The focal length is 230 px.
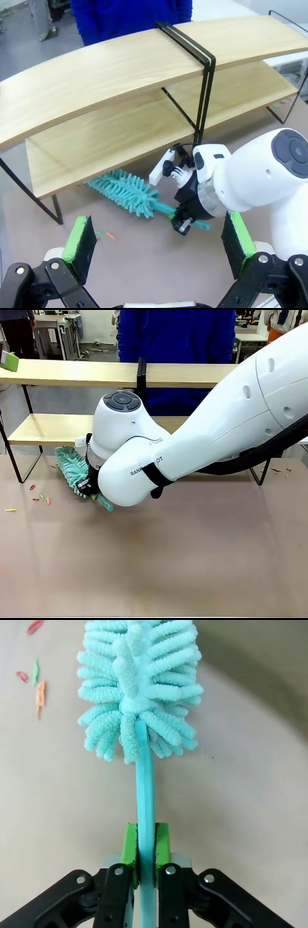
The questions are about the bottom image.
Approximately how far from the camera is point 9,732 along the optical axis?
0.214 meters

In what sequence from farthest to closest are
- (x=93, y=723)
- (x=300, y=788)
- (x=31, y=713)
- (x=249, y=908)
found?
(x=31, y=713) → (x=300, y=788) → (x=93, y=723) → (x=249, y=908)

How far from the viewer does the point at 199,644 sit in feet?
0.637

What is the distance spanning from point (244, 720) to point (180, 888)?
0.524 feet

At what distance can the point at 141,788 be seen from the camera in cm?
12.0

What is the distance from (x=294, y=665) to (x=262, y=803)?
142 millimetres

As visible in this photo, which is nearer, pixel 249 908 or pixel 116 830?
pixel 249 908

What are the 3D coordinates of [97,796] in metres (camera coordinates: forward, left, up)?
(0.207, 0.052, -0.021)

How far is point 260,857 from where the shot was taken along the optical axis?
0.639 feet

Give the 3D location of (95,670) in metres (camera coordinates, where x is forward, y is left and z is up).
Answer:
(0.115, 0.031, 0.056)

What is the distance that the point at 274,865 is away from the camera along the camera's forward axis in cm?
19.3

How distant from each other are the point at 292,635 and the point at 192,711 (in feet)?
0.486

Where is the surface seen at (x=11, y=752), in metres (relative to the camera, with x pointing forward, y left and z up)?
(0.214, 0.151, 0.024)

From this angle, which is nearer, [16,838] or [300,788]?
[300,788]

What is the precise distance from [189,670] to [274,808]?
0.489 ft

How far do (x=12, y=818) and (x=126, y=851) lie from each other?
6.83 inches

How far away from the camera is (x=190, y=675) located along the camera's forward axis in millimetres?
115

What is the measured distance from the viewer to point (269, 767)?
192 mm

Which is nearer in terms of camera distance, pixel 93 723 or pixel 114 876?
pixel 114 876

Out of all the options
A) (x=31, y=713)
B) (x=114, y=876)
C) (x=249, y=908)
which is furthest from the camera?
(x=31, y=713)

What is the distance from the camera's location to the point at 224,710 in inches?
7.66

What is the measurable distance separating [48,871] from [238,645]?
0.302 meters

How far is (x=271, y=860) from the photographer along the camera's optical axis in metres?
0.194
